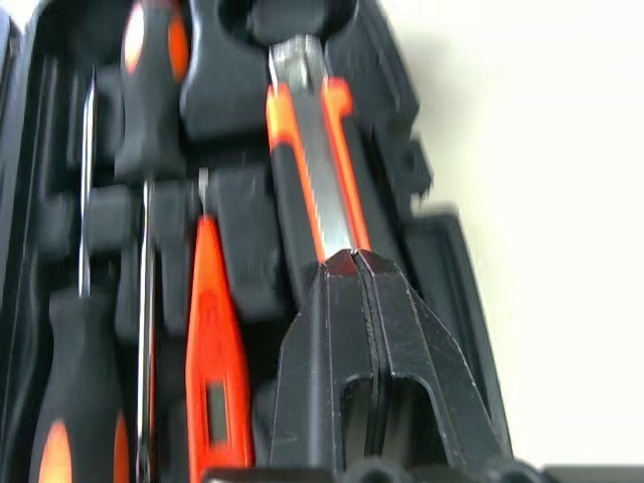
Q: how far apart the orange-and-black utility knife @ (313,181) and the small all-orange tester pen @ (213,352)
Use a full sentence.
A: A straight line from the orange-and-black utility knife @ (313,181) to the small all-orange tester pen @ (213,352) would be 5.8cm long.
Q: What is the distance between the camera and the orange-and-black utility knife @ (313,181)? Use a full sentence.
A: The orange-and-black utility knife @ (313,181) is at a depth of 12.2cm.
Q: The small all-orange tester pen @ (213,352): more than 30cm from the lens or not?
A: Nope.
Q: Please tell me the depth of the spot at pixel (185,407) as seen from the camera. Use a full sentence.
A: The camera sees the spot at pixel (185,407) at a depth of 11.5cm.
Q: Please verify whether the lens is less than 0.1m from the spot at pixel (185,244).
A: Nope.
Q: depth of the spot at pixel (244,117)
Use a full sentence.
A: The spot at pixel (244,117) sits 14.8cm from the camera.
